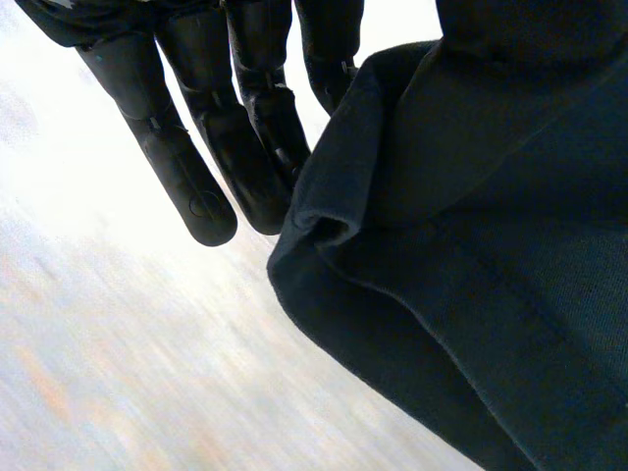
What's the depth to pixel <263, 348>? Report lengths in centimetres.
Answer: Close to 52.1 centimetres.
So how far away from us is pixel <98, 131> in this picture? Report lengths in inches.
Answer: About 25.8 inches.
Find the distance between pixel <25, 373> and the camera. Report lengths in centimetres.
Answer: It's about 47.9 centimetres away.
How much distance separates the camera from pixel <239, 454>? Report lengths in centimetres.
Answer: Its depth is about 46.1 centimetres.
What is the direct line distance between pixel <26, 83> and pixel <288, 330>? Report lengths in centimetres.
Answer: About 64.9 centimetres apart.
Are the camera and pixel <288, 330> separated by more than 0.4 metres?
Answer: Yes.
